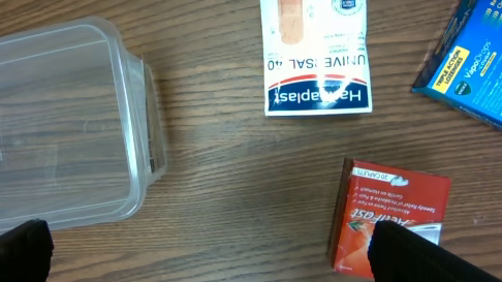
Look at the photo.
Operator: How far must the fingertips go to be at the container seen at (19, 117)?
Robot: 0.308 m
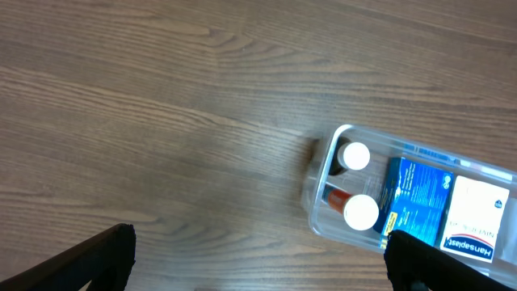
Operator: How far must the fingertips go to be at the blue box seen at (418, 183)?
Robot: 0.356 m
